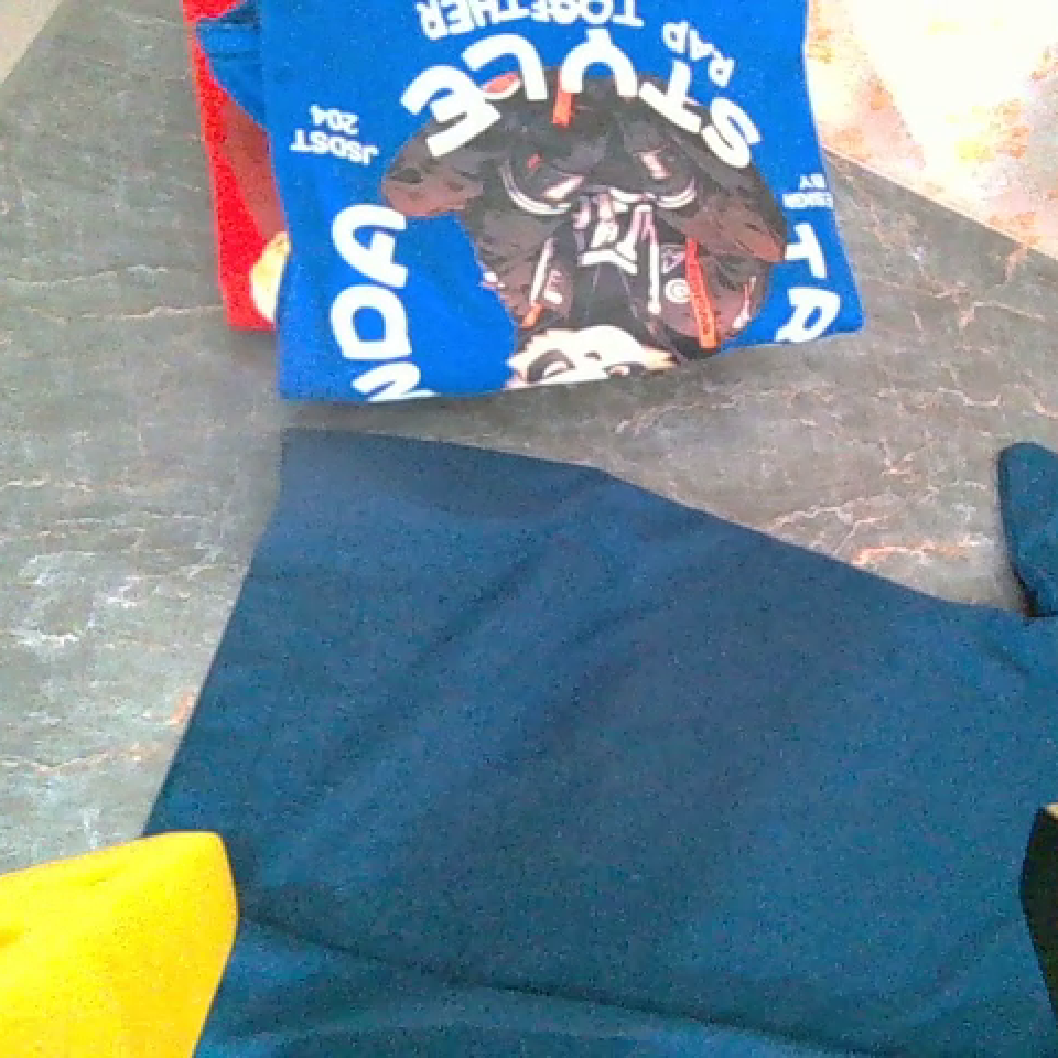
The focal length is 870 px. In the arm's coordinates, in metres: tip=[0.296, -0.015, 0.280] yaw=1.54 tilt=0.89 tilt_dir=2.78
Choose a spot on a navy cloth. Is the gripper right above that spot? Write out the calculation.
Navy cloth: at (571, 765)
Spot straight below the gripper: (370, 867)
Gap right in the image ≈ 0.079 m
Gap up in the image ≈ 0.040 m
Image right, in the arm's axes = (cos(yaw), sin(yaw)) = (cos(1.54), sin(1.54)) = (0.031, 1.000)
Image up, in the arm's axes = (-sin(yaw), cos(yaw)) = (-1.000, 0.031)
Move = gap right × image right + gap up × image up = 0.079 × (0.031, 1.000) + 0.040 × (-1.000, 0.031) = (-0.038, 0.080) m
Goal = tip + move = (0.296, -0.015) + (-0.038, 0.080) = (0.258, 0.065) m
Length of the move = √((-0.038)² + 0.080²) = 0.089 m
Lined up (within 0.02 m)? 0.089 ≥ 0.02, so no
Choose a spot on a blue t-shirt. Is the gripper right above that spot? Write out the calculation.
Blue t-shirt: at (538, 192)
Spot straight below the gripper: (370, 867)
Gap right in the image ≈ 0.032 m
Gap up in the image ≈ 0.253 m
Image right, in the arm's axes = (cos(yaw), sin(yaw)) = (cos(1.54), sin(1.54)) = (0.031, 1.000)
Image up, in the arm's axes = (-sin(yaw), cos(yaw)) = (-1.000, 0.031)
Move = gap right × image right + gap up × image up = 0.032 × (0.031, 1.000) + 0.253 × (-1.000, 0.031) = (-0.252, 0.040) m
Goal = tip + move = (0.296, -0.015) + (-0.252, 0.040) = (0.044, 0.025) m
Length of the move = √((-0.252)² + 0.040²) = 0.255 m
Lined up (within 0.02 m)? 0.255 ≥ 0.02, so no
